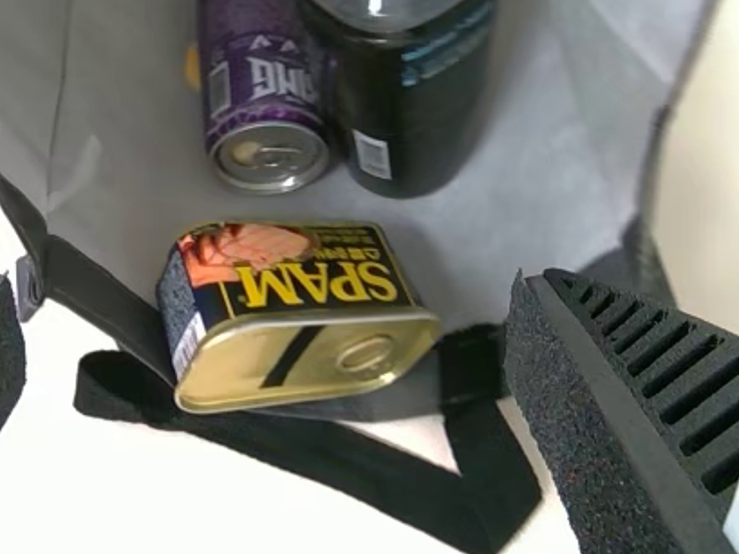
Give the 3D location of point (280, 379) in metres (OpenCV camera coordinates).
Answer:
(-0.033, 0.038, 0.263)

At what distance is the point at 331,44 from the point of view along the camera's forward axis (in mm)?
253

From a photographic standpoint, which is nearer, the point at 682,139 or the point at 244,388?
the point at 244,388

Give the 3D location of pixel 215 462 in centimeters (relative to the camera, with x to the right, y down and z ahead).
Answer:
(-6.4, 7.7, 29.2)

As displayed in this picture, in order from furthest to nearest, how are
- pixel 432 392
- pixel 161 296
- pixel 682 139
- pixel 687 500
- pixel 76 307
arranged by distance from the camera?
pixel 682 139
pixel 432 392
pixel 161 296
pixel 76 307
pixel 687 500

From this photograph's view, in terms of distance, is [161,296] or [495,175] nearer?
[161,296]

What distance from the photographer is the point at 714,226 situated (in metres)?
0.322

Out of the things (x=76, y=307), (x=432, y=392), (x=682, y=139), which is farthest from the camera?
(x=682, y=139)

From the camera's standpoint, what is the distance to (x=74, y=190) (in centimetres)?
24.6

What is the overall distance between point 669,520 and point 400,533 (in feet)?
0.731

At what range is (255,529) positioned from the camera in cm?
28.0

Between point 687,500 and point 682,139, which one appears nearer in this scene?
point 687,500

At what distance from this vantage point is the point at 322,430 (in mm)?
292

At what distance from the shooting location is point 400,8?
9.11 inches

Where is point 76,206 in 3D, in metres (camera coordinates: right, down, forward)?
(-0.103, -0.025, 0.243)

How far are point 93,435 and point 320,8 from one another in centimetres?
19.9

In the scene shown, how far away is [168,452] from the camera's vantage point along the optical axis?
29.5 centimetres

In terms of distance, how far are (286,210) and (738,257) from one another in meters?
0.201

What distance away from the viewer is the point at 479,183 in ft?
1.088

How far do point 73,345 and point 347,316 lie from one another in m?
0.146

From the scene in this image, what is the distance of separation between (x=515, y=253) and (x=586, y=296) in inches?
8.36

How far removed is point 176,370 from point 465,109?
0.503 feet

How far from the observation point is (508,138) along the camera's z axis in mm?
324
